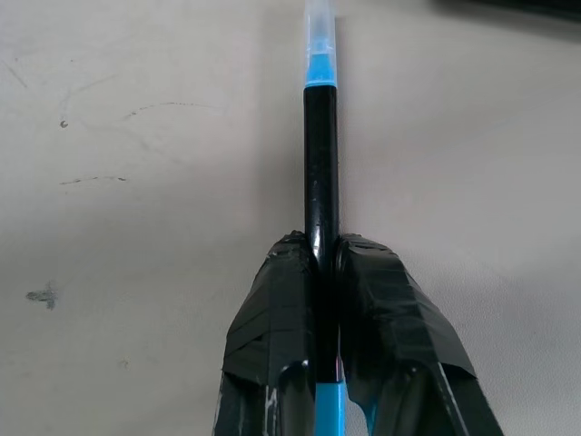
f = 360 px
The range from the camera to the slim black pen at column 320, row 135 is 9.9 cm.
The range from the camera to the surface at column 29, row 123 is 11.4 cm.
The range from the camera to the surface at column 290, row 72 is 11.6 cm.
